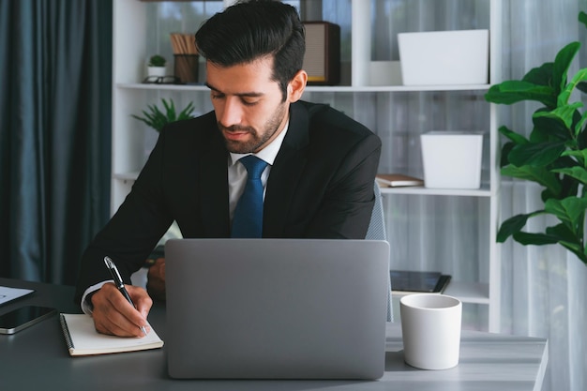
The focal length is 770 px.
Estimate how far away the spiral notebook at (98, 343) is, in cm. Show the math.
Edges: (65, 339), (162, 340)
Physical span ~ 16.9 cm
Span in the image = sqrt((162 - 65)**2 + (340 - 339)**2) = 97 px
Distance from the camera = focal length * physical span / span in the image = 770 * 16.9 / 97 = 134.2 cm
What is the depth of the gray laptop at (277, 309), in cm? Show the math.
Edges: (166, 308), (386, 309)
Physical span ~ 33.1 cm
Span in the image = sqrt((386 - 166)**2 + (309 - 308)**2) = 220 px
Distance from the camera = focal length * physical span / span in the image = 770 * 33.1 / 220 = 115.8 cm
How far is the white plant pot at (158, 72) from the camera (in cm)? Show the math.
Edges: (147, 71), (166, 71)
Physical span ~ 8.1 cm
Span in the image = 166 - 147 = 19 px
Distance from the camera = focal length * physical span / span in the image = 770 * 8.1 / 19 = 328.3 cm
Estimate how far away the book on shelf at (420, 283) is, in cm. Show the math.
Edges: (390, 281), (449, 282)
Physical span ~ 21.9 cm
Span in the image = sqrt((449 - 390)**2 + (282 - 281)**2) = 59 px
Distance from the camera = focal length * physical span / span in the image = 770 * 21.9 / 59 = 285.8 cm
